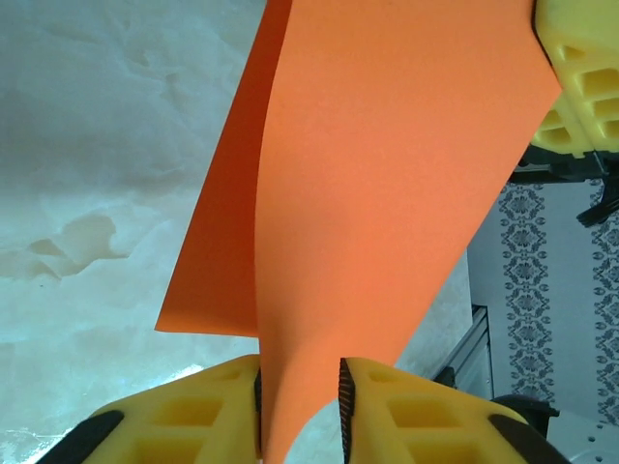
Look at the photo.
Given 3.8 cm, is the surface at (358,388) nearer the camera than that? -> no
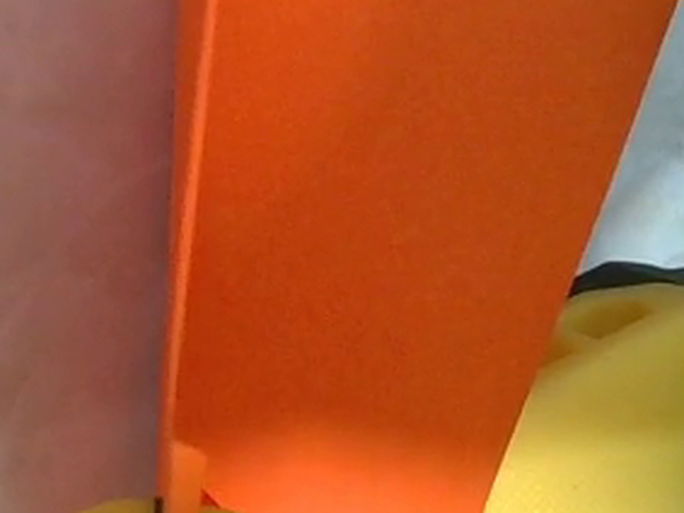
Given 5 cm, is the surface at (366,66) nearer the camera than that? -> no
